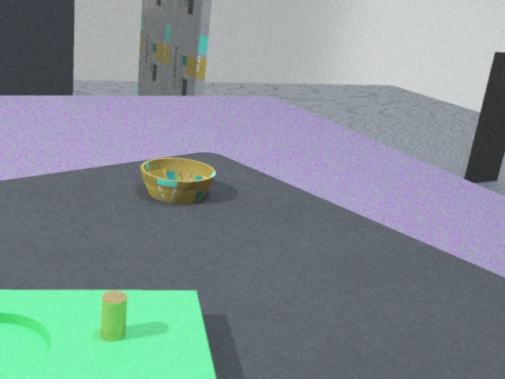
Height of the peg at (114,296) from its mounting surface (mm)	18
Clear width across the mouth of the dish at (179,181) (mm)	51
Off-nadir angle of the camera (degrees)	71
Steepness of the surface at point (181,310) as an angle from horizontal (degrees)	0
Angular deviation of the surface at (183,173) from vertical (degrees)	22
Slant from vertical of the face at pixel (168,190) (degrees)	20
